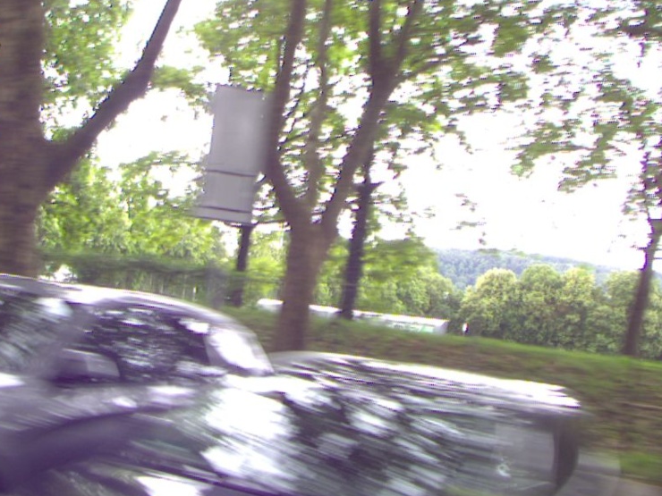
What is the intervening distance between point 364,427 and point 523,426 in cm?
125

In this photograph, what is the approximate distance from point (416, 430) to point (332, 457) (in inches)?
46.3

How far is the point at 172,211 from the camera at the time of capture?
2874 cm

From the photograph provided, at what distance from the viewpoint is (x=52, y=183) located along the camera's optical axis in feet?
30.4

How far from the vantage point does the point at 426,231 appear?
29.6 meters

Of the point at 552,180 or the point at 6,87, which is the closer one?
the point at 6,87

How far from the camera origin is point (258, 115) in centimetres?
842

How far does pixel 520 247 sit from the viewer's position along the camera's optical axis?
105ft

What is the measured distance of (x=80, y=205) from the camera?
32437 mm

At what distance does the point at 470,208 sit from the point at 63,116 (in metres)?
17.6

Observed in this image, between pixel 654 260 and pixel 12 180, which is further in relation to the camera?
pixel 654 260

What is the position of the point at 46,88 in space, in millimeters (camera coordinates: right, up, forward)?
(-3090, 1677, 9348)

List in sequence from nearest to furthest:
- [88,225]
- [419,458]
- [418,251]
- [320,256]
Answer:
1. [419,458]
2. [320,256]
3. [418,251]
4. [88,225]

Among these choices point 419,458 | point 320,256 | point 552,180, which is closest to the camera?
point 419,458

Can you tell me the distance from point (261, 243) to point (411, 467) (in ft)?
86.7

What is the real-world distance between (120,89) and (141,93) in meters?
0.24

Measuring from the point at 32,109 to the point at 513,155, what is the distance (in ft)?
86.6

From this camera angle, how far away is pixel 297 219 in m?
15.7

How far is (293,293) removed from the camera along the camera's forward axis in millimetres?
15511

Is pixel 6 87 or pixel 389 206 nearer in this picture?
pixel 6 87

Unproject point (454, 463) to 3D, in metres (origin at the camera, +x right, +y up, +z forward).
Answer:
(0.68, -1.17, 5.08)

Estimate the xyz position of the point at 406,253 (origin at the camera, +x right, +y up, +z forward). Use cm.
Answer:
(195, -16, 2472)

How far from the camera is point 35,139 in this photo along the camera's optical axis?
9.17m
